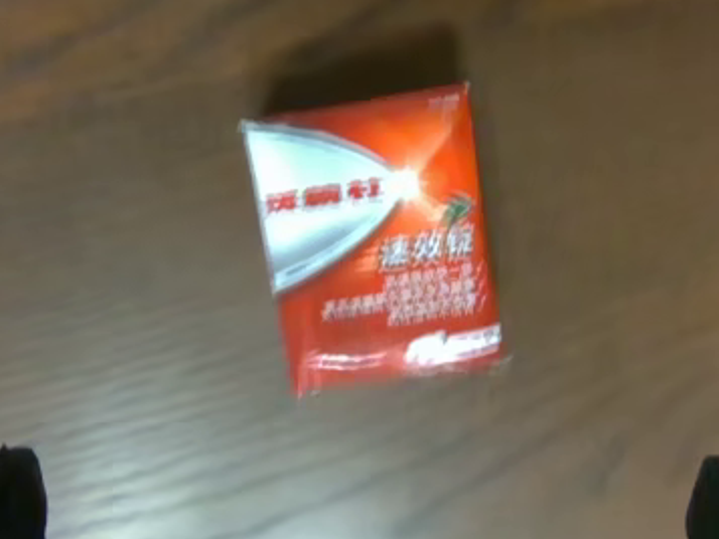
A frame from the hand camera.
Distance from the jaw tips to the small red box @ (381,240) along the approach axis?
4.3 in

